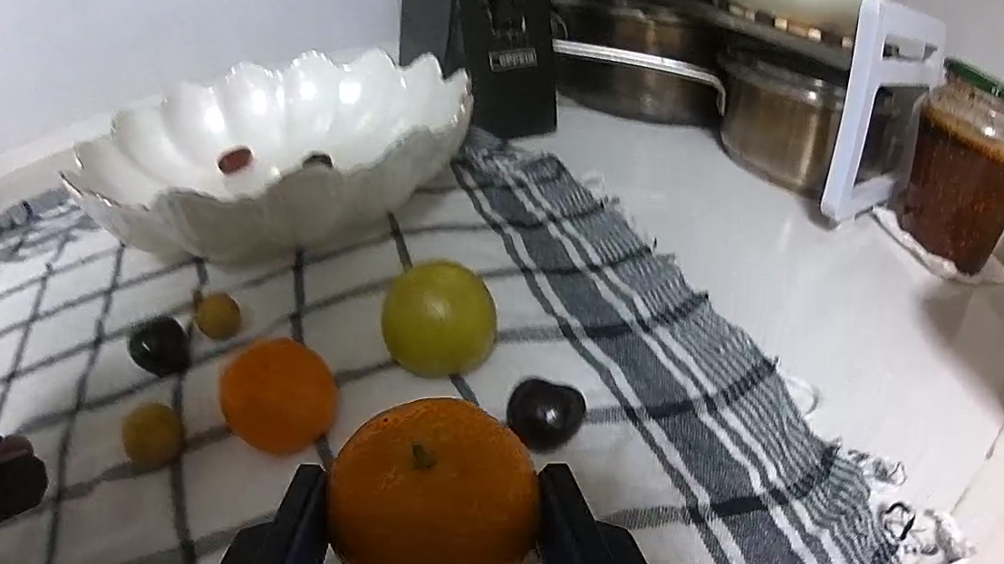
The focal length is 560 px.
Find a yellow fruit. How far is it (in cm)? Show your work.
Pixel: (437, 322)
Endpoints: (438, 261), (438, 377)
Size in the image = 377 - 261 = 116 px
True size ≈ 4.7 cm
Depth = focal length × true size / size in the image = 560 × 4.7 / 116 = 22.7 cm
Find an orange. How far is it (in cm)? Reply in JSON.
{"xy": [432, 486], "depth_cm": 10.0}
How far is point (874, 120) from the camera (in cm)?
27.7
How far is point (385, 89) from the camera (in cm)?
42.6
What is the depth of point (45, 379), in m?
0.247
